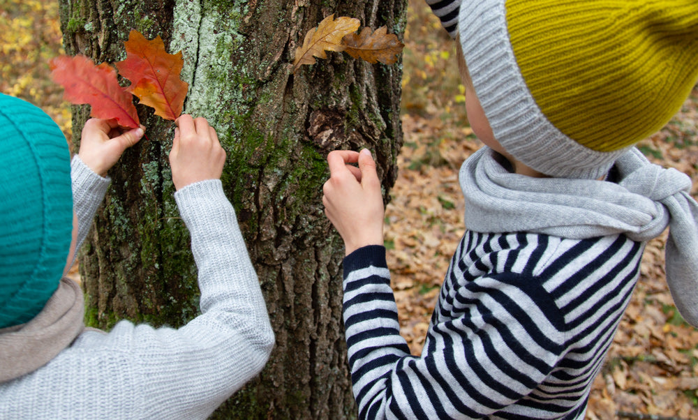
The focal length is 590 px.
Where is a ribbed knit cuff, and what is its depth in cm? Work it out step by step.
Position in the image: (365, 259)
Opposite edges: (343, 266), (384, 252)
Size in the image = sqrt((384 - 343)^2 + (266 - 252)^2) = 43 px
Real size ≈ 6.0 cm
Distance = focal length * real size / size in the image = 590 * 6.0 / 43 = 82.3 cm
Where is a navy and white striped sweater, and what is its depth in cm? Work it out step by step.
Position in the image: (491, 328)
Opposite edges: (350, 363), (631, 292)
Size in the image = sqrt((631 - 350)^2 + (363 - 292)^2) = 290 px
Real size ≈ 35.0 cm
Distance = focal length * real size / size in the image = 590 * 35.0 / 290 = 71.2 cm
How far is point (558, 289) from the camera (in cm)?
66.7
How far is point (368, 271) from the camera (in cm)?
79.1
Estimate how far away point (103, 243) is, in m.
1.019
